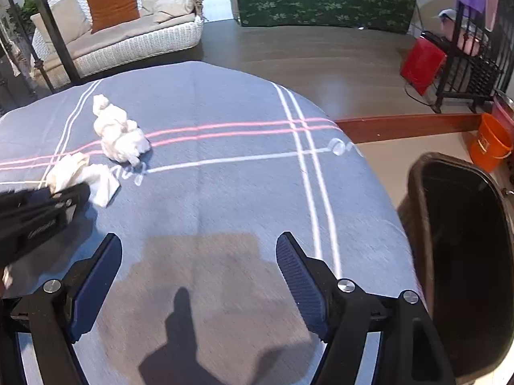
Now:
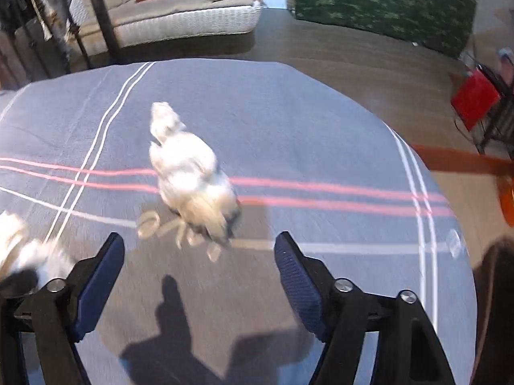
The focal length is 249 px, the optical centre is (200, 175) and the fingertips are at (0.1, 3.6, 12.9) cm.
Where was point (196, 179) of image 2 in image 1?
[118, 131]
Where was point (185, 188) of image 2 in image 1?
[112, 138]
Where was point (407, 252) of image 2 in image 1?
[282, 156]
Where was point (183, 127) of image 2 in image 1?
[110, 104]
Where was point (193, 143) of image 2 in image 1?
[114, 110]
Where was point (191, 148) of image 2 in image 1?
[112, 112]
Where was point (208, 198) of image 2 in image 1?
[127, 142]
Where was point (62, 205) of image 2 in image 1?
[42, 179]
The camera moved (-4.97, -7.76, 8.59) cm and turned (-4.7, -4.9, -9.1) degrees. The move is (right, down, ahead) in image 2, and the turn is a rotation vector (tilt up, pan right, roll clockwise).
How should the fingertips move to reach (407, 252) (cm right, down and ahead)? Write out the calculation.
In image 1: (282, 156)
Lens distortion: too large to triangulate
Depth by eye ≈ 12.5 cm
Right of the camera ≈ 14.8 cm
Down from the camera ≈ 5.6 cm
From the fingertips = (right, down, depth) − fingertips = (14.8, 5.6, 12.5) − (0.1, 3.6, 12.9) = (14.7, 2.0, -0.4) cm
Between the fingers? no
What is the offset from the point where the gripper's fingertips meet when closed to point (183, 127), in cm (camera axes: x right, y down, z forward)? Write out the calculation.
In image 1: (110, 104)
Lens distortion: too large to triangulate
Depth by eye ≈ 16.5 cm
Right of the camera = (x − centre x) × depth ÷ focal length = (183 − 200) × 16.5 ÷ 249 = -1.1 cm
Down from the camera = (y − centre y) × depth ÷ focal length = (127 − 175) × 16.5 ÷ 249 = -3.2 cm
From the fingertips = (right, down, depth) − fingertips = (-1.1, -3.2, 16.5) − (0.1, 3.6, 12.9) = (-1.2, -6.8, 3.6) cm
Between the fingers? no
